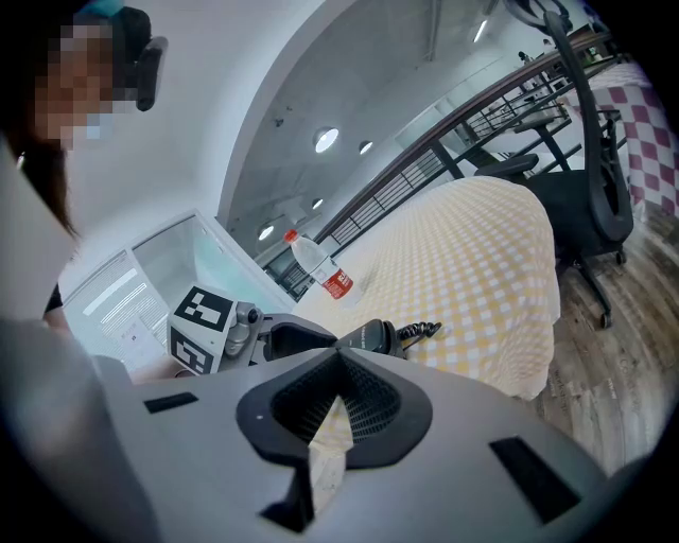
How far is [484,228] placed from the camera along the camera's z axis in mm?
213

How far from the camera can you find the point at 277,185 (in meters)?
3.896

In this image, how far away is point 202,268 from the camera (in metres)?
1.572

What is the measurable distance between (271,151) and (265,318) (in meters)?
3.782

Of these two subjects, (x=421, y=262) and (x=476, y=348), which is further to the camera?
(x=421, y=262)

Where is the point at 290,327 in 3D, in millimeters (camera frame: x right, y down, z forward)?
(-67, 81, 209)

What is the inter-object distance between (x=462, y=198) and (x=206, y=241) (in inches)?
94.47

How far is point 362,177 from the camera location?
18.872ft

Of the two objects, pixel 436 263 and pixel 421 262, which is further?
pixel 421 262

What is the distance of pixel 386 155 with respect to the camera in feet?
16.749

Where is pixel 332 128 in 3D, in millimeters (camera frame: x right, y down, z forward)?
(-97, -2229, 2070)

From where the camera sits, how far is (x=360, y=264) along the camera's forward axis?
0.583 m

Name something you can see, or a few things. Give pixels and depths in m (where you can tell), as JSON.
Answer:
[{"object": "black office chair", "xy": [594, 202]}, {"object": "dark railing", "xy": [447, 159], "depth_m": 0.724}]

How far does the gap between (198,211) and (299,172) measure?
328.3 centimetres

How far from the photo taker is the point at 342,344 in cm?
18.8

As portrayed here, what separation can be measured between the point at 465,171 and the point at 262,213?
5.563 meters

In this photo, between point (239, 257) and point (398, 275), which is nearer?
point (398, 275)

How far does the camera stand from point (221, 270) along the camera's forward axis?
1.733 metres
